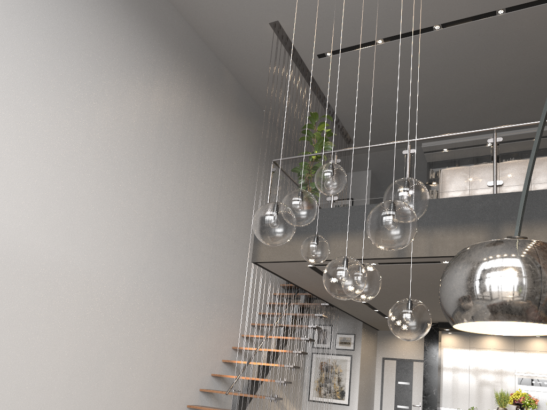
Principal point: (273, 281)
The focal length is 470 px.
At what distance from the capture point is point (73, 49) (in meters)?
4.71

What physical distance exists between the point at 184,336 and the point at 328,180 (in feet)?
14.3

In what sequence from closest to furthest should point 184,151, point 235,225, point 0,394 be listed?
point 0,394 < point 184,151 < point 235,225

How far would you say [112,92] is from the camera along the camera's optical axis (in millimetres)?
5168

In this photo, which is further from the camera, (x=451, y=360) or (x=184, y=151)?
(x=451, y=360)

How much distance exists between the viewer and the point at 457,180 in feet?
15.4

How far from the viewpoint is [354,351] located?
30.9 feet

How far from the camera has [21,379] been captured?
418 cm

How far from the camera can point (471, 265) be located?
107 cm

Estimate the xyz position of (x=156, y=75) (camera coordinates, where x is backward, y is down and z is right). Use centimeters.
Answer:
(-580, -256, -145)

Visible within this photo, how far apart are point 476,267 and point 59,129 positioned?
14.9 feet

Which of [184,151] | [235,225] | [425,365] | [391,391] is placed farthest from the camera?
[391,391]

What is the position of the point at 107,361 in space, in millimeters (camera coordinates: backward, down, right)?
(-5060, 873, -1801)

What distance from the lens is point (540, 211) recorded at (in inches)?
166

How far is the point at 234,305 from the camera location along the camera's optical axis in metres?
7.36

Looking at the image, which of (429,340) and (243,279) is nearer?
(243,279)

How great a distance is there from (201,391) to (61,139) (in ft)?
12.2

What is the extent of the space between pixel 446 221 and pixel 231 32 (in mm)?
4111

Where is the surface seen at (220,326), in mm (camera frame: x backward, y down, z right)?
(-7008, 681, -797)

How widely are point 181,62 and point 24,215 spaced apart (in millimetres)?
3252

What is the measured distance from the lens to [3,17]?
4064mm

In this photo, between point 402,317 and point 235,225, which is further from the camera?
point 235,225

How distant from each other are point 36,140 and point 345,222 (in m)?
3.14
